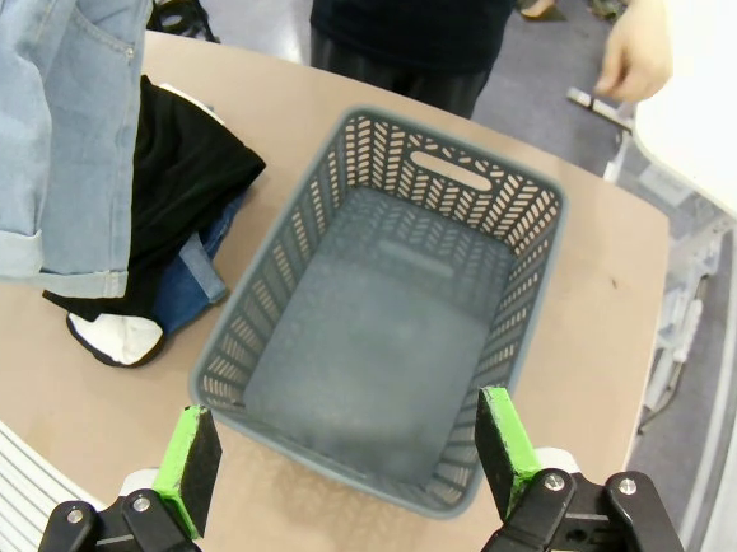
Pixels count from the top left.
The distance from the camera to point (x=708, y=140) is 61.7 centimeters.
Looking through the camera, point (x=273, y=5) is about 193.2 centimeters away.
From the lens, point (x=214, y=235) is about 47.9 centimeters away.
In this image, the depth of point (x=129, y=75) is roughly 22.9 centimeters.
